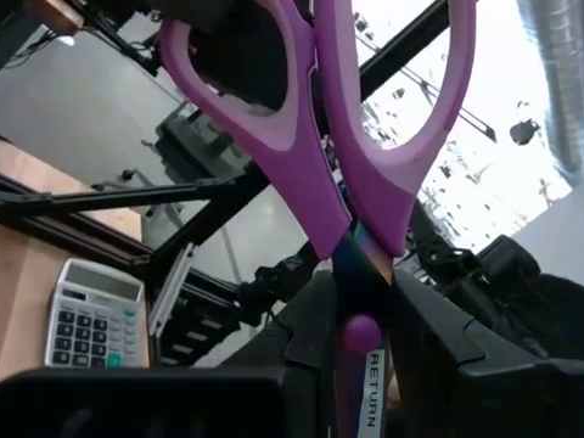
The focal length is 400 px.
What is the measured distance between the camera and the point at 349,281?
0.305ft

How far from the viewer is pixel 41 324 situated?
487mm

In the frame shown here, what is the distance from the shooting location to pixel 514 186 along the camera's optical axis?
3.337 m

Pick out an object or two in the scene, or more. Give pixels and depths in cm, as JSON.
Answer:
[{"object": "pivot", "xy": [360, 318], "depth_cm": 9.2}]

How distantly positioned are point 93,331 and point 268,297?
376 millimetres

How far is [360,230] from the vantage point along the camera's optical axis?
3.72 inches

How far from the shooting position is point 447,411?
0.059 m

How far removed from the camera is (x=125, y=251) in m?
0.670

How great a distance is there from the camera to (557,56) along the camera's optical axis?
9.270ft

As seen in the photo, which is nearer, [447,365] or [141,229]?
[447,365]

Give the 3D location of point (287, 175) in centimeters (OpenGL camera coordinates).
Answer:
(-0.1, 1.0, -9.5)

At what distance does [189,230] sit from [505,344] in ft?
2.057

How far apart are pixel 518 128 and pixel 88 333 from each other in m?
3.721

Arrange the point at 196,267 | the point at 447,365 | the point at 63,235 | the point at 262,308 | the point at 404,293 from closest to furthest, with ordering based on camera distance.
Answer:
the point at 447,365 → the point at 404,293 → the point at 63,235 → the point at 196,267 → the point at 262,308

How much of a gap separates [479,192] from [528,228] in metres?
0.511

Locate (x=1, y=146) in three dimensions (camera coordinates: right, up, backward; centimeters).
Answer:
(-43.5, 10.9, -63.2)

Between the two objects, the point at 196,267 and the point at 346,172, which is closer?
the point at 346,172

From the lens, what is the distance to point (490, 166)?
341.6 centimetres
